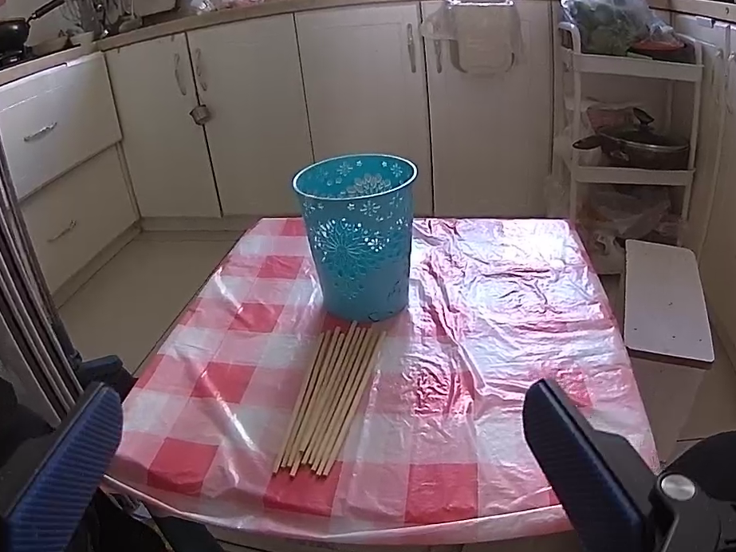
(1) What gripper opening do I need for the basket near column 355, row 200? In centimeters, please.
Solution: Around 10.7 centimeters
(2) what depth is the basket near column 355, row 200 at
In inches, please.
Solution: Around 18.0 inches
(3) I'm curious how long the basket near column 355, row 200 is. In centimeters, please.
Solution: Around 19.3 centimeters
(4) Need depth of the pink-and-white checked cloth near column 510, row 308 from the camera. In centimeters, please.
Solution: Around 52.3 centimeters
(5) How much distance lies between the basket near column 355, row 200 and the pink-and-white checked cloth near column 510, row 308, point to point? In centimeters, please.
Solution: Around 22.4 centimeters
